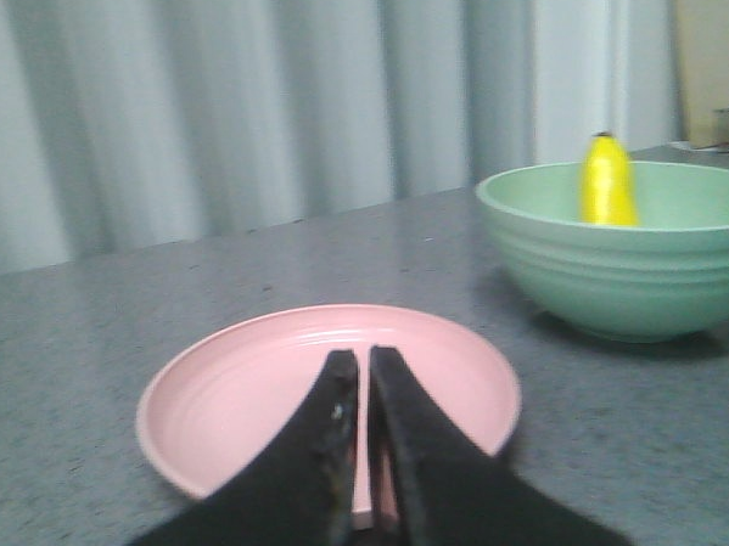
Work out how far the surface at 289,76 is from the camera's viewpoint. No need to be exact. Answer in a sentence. Its depth is about 0.70 meters.
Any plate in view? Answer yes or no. Yes.
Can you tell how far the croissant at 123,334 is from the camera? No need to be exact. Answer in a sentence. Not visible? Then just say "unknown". unknown
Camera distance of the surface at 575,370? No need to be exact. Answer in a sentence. The surface at 575,370 sits about 0.39 meters away.
